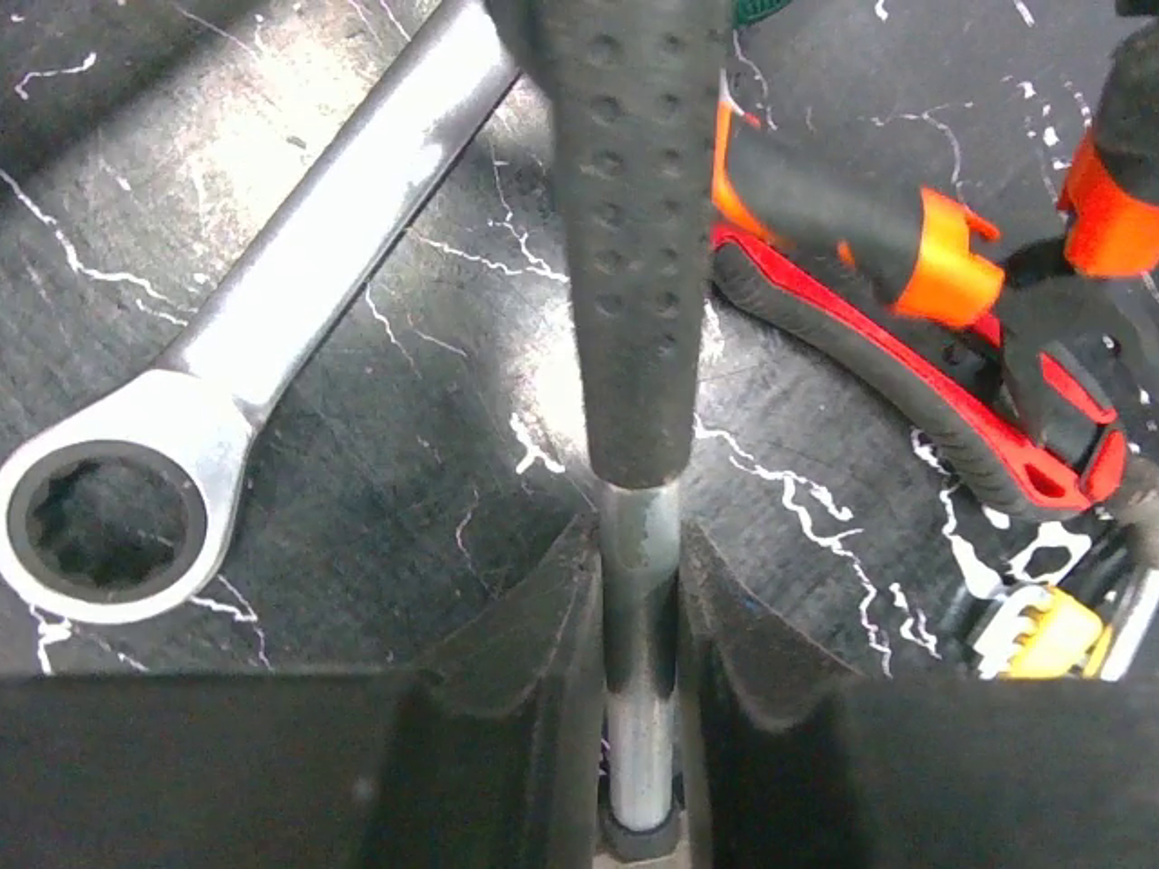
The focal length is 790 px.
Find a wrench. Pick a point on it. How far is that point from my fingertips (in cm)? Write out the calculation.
Where the fingertips would meet: pixel (639, 535), depth ≈ 14.9 cm
Wrench: pixel (178, 420), depth ≈ 13.0 cm
Ahead = object depth - fingertip depth = 13.0 - 14.9 = -1.9 cm
Right of the fingertips ≈ -7.7 cm
Down from the fingertips ≈ -2.1 cm
Total distance = √(ahead² + right² + down²) = √((-1.9)² + (-7.7)² + (-2.1)²) = 8.2 cm
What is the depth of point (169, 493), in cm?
14.1
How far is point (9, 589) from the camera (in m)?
0.14
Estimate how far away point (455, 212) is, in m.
0.15
